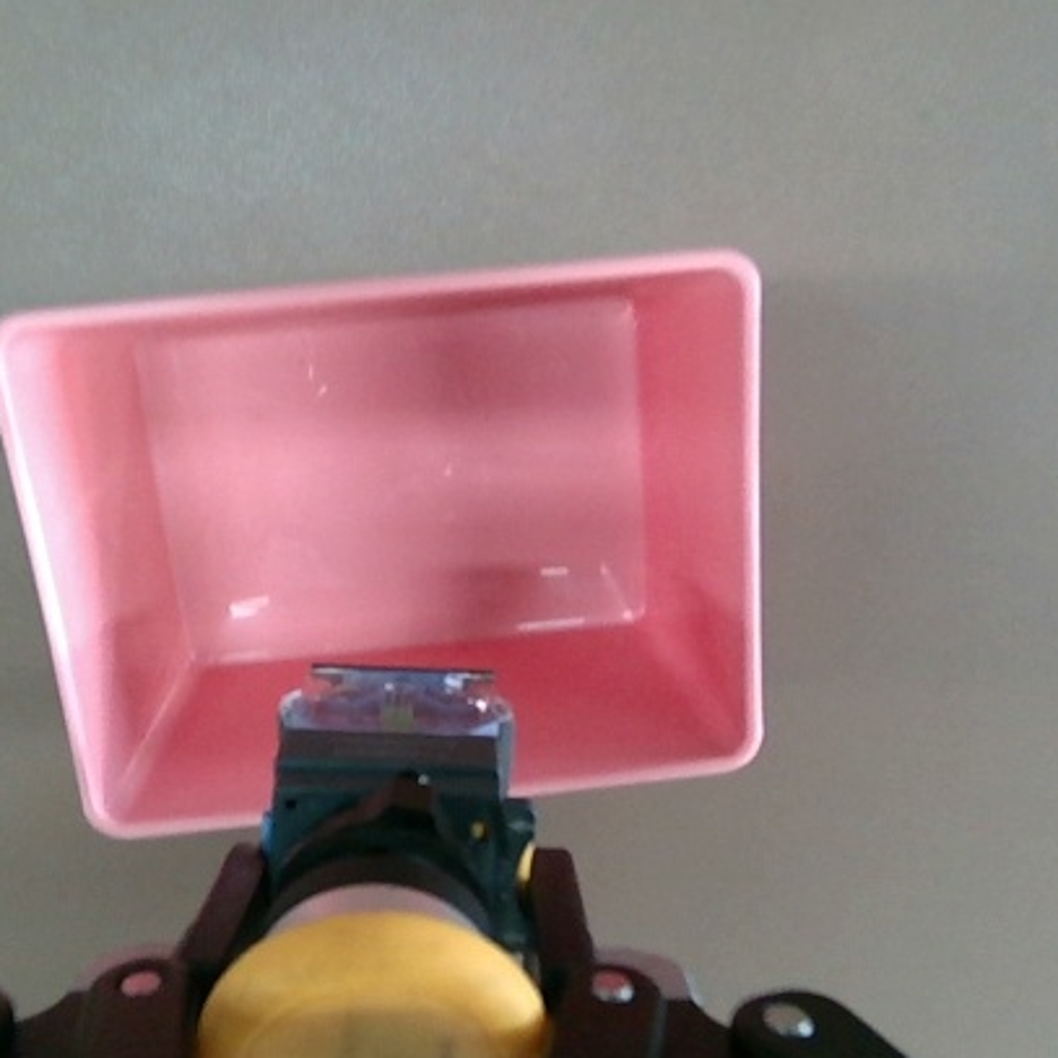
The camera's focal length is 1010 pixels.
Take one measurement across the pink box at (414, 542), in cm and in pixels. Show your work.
Real size ~ 14.5 cm
Edge pixels: (37, 578), (754, 510)
Size in the image = sqrt((754 - 37)**2 + (578 - 510)**2) = 720 px
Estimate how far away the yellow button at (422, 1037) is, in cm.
10.5
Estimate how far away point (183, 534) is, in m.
0.268
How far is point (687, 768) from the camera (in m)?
0.227
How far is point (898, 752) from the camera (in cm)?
30.4
